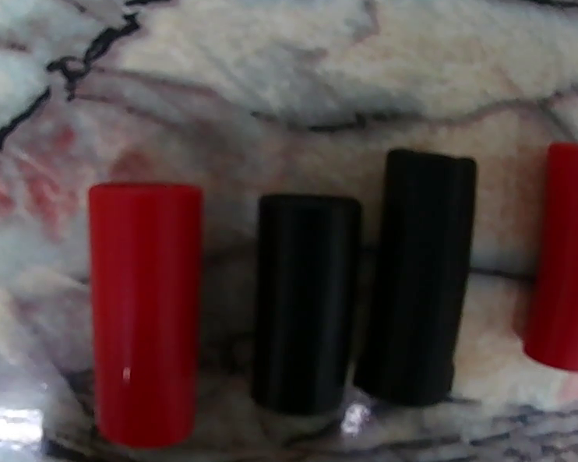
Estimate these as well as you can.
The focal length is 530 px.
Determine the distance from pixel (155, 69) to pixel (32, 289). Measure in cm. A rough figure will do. It comes to 4 cm.
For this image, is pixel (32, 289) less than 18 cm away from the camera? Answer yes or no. Yes.
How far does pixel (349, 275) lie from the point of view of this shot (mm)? 75 mm from the camera.
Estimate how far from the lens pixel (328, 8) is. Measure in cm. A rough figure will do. Looks like 8 cm.
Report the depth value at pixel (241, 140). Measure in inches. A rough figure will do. That's 3 in.
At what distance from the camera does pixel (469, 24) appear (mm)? I'd estimate 85 mm.
